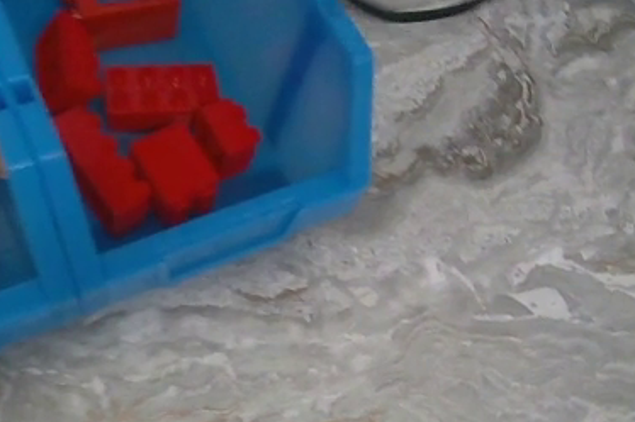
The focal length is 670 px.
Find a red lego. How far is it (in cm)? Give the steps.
Pixel: (146, 95)
Endpoints: (105, 99), (217, 96)
Size in pixels = √((217 − 105)² + (99 − 96)²) = 112 px
Physical size ≈ 6.2 cm
Distance from the camera = focal length × physical size / size in pixels = 670 × 6.2 / 112 = 37.1 cm
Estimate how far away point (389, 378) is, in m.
0.35
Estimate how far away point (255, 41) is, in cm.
36.9
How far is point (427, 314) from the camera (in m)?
0.37
